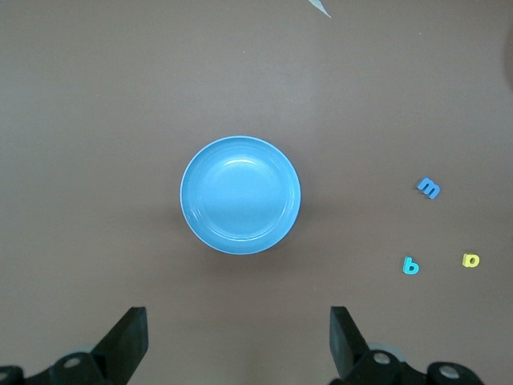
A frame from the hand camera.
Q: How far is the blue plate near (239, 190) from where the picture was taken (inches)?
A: Approximately 20.8 in.
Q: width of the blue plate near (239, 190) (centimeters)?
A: 19.5 cm or so.
